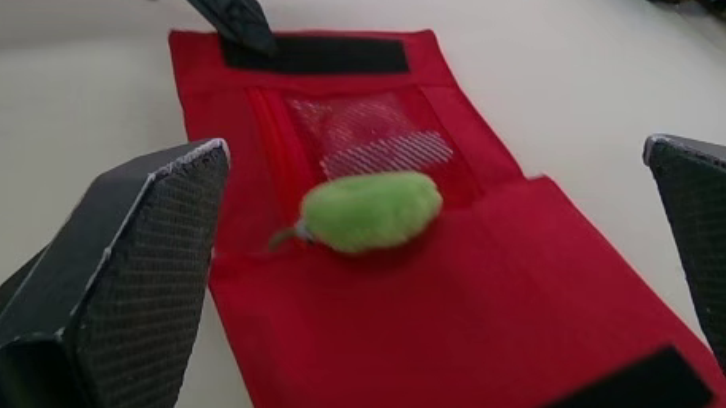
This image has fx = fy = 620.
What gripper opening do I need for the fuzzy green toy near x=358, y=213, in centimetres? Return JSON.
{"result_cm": 4}
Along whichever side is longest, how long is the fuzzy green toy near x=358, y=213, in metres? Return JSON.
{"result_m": 0.07}
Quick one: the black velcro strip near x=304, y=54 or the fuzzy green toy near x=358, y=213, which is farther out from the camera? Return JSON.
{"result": "black velcro strip"}
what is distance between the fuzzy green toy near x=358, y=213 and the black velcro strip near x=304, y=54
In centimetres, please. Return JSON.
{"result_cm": 15}
